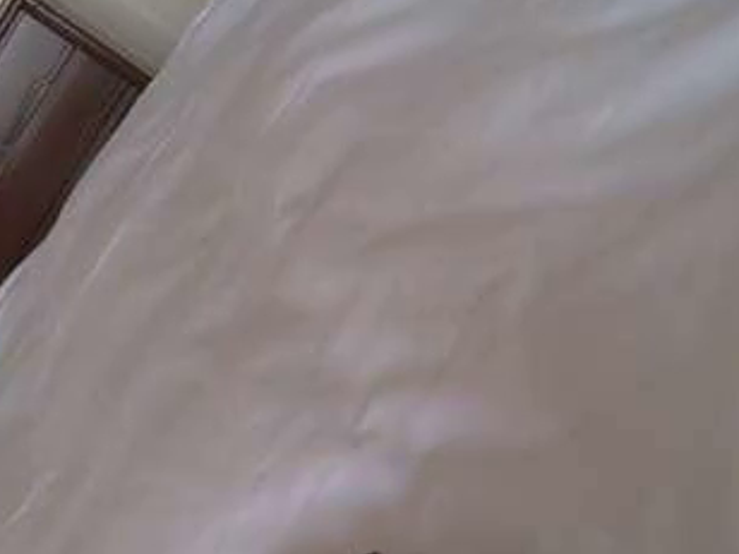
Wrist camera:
Please report the distance between the lens and the spot at (29,404). [centimetres]
=> 84.2
Where along the depth axis is the white duvet seen at (608,205), counting from the camera (centimetres)?
=> 34.2
Give the depth of the spot at (730,344) relative to the camera. [centimetres]
=> 25.8
Depth to the spot at (632,332), please. [centimetres]
=> 29.3
